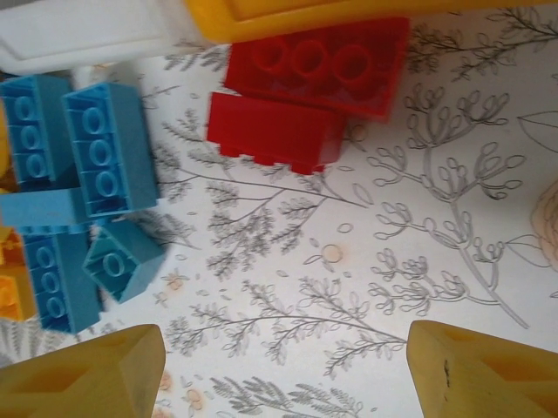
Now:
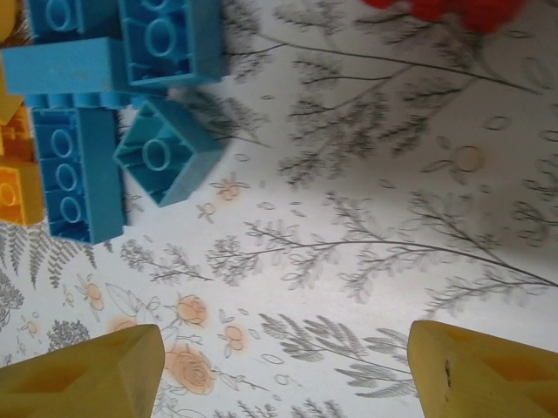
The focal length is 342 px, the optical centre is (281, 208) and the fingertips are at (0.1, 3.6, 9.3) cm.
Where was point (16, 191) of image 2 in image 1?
[13, 293]
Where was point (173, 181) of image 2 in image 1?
[127, 283]
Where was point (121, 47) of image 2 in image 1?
[80, 191]
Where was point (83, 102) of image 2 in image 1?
[57, 231]
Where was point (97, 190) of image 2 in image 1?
[75, 290]
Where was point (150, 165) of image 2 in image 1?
[110, 272]
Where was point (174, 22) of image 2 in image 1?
[115, 173]
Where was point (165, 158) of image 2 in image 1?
[120, 267]
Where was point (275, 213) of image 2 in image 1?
[209, 298]
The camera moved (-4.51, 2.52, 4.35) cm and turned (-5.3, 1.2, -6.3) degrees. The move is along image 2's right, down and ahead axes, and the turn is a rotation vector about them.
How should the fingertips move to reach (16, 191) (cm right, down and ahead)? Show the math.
Match in image 1: (13, 293)
Lens distortion: small
With the camera's turn undone = (13, 293) rotated by (5.3, -1.2, 6.3) degrees = (-1, 231)
Disparity in y = 231 - 191 = 40 px
Pixels from centre = 231 - 208 = 23 px
Depth = (focal length * move down - pixels from centre * move ahead) / disparity = (342 * 2.52 - 23 * 4.35) / 40 = (861.84 - 100.05) / 40 = 761.79 / 40 = 19.0 cm
Right of the camera ≈ -15.0 cm
Down from the camera ≈ -1.0 cm
Offset = (right, down, depth) - fingertips = (-15.0, -1.0, 19.0) - (0.1, 3.6, 9.3) = (-15.1, -4.6, 9.7) cm
Between the fingers? no
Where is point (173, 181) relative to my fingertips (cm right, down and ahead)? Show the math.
Match in image 1: (127, 283)
Lens distortion: small
With the camera's turn undone = (127, 283) rotated by (5.3, -1.2, 6.3) degrees = (115, 233)
Disparity in x = 115 - 173 = -58 px
Pixels from centre = 115 - 281 = -166 px
Depth = (focal length * move right - pixels from centre * move ahead) / disparity = (342 * (-4.51) - (-166) * 4.35) / (-58) = (-1542.42 - (-722.1)) / (-58) = -820.32 / (-58) = 14.1 cm
Right of the camera = (x - centre x) * depth / focal length = (173 - 281) * 14.1 / 342 = -4.5 cm
Down from the camera = (y - centre y) * depth / focal length = (181 - 208) * 14.1 / 342 = -1.1 cm
Offset = (right, down, depth) - fingertips = (-4.5, -1.1, 14.1) - (0.1, 3.6, 9.3) = (-4.6, -4.7, 4.8) cm
Between the fingers? no
